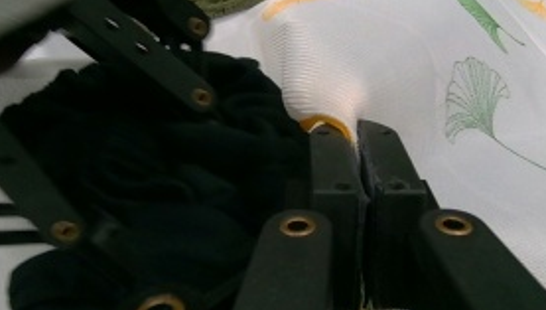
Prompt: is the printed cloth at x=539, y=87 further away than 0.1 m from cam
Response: Yep.

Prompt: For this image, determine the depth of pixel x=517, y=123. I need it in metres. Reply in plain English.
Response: The z-distance from the camera to pixel x=517, y=123 is 0.255 m.

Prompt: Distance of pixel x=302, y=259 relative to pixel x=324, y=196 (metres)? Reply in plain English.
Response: The vector from pixel x=324, y=196 to pixel x=302, y=259 has a length of 0.018 m.

